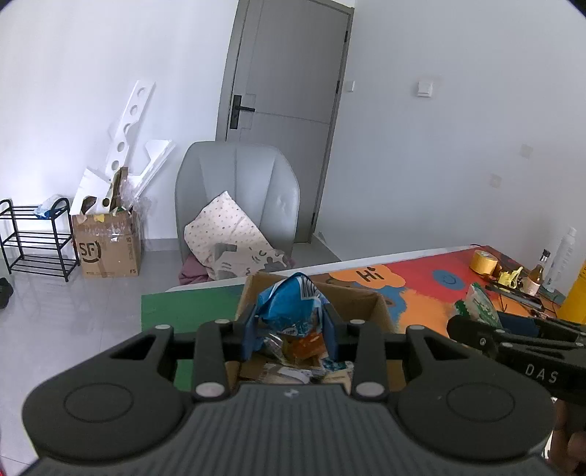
(1) Need to know if the pillow @ (234, 205) is further from the camera than the open cardboard box @ (369, 304).
Solution: Yes.
(2) What's the depth of the green packet @ (479, 306) in this frame?
Solution: 0.18 m.
(3) The point at (147, 181) is it farther from camera than the crumpled blue snack bag @ (291, 306)?
Solution: Yes.
(4) Assess if the point at (327, 174) is at a larger distance from the camera than the point at (179, 259).
Solution: Yes.
(5) Hey, which is nearer the camera, the point at (243, 153) or the point at (159, 255)?
Solution: The point at (243, 153).
(6) What's the length of the vector from the open cardboard box @ (369, 304) to the green packet @ (479, 306)?
Solution: 0.15 m.
(7) What depth would a depth sensor at the camera report for the point at (419, 189)?
Solution: 1.31 m.
(8) Is the separation between the point at (243, 74) and the camera under 0.8 m?
Solution: No.
